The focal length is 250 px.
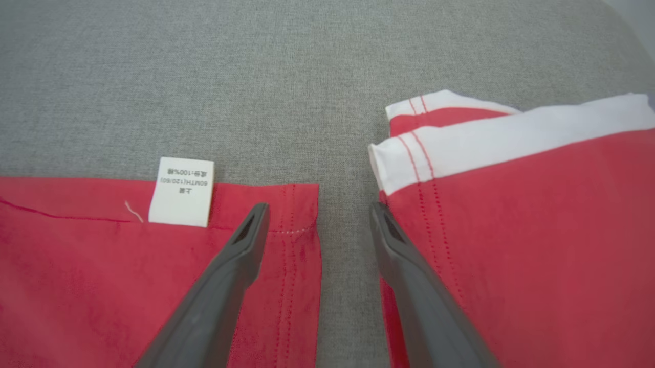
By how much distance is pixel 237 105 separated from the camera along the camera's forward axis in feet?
0.493

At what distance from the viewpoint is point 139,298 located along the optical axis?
0.108 meters

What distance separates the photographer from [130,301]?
0.353ft

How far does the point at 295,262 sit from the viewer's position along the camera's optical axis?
120 mm

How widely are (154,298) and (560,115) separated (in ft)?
0.625

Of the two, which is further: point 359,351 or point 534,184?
point 359,351

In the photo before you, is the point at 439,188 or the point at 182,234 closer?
the point at 439,188

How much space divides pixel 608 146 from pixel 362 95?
4.67 inches

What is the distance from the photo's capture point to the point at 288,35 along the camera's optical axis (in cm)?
17.4

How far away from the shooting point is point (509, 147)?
3.62 inches

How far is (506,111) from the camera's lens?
4.37 inches

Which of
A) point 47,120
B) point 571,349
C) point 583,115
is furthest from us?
point 47,120

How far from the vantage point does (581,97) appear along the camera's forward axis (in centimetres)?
17.3

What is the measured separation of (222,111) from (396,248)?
0.412 feet

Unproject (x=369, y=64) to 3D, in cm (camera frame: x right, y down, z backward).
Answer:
(2.9, -8.0, -16.7)

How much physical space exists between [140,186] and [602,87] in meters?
0.318

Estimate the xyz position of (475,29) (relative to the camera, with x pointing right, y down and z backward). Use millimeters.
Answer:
(115, -119, -190)

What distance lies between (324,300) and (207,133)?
111 millimetres

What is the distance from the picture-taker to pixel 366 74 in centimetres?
16.4

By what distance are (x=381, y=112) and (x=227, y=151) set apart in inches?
3.68

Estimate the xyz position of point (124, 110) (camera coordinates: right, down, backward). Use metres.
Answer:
(-0.122, -0.043, -0.147)

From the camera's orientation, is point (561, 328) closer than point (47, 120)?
Yes

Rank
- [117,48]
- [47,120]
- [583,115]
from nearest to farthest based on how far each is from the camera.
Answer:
[583,115]
[47,120]
[117,48]
